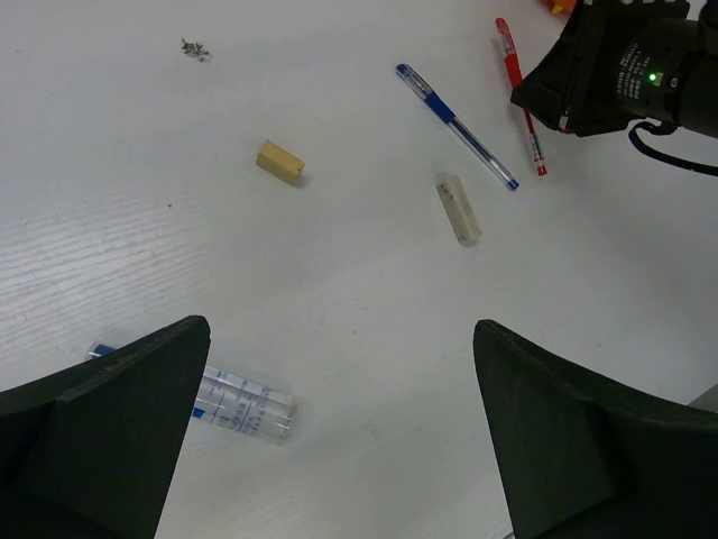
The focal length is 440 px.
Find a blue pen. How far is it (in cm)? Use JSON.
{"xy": [405, 72], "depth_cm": 37.5}
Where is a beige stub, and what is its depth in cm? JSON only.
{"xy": [275, 160], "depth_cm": 31.2}
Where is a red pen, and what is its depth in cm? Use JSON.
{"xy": [505, 34], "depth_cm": 41.0}
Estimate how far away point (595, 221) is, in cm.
41.7
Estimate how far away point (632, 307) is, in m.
0.41
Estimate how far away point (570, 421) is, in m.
0.08
